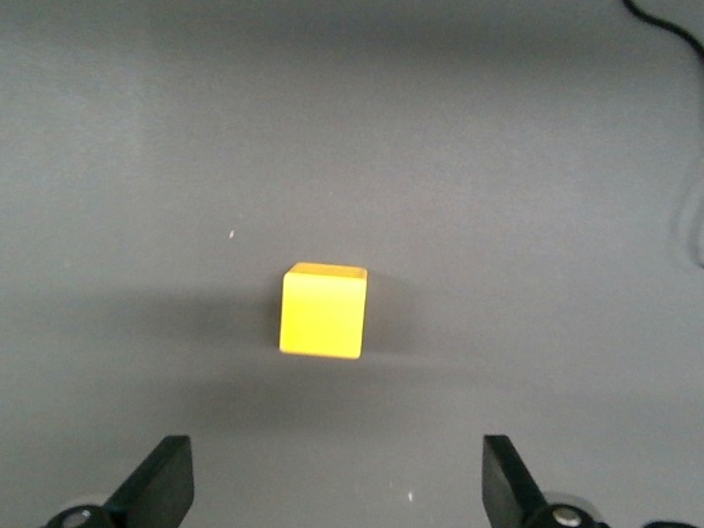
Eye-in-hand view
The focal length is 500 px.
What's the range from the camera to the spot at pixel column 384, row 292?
About 348 millimeters.
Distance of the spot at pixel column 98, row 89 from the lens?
About 338 millimeters.
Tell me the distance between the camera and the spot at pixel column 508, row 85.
About 330 millimeters.
